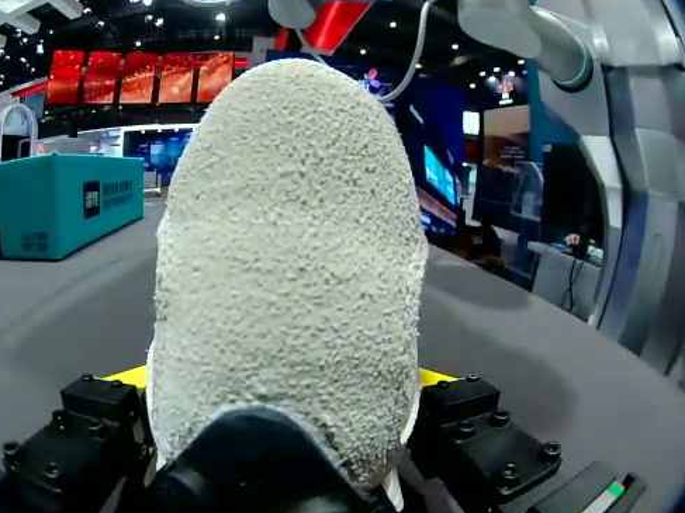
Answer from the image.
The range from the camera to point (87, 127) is 361.7 cm.
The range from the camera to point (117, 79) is 360.4 cm.
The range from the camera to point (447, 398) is 6.9 cm.
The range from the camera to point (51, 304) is 16.0 cm.
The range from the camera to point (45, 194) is 21.9 cm.
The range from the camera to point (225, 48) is 430.9 cm.
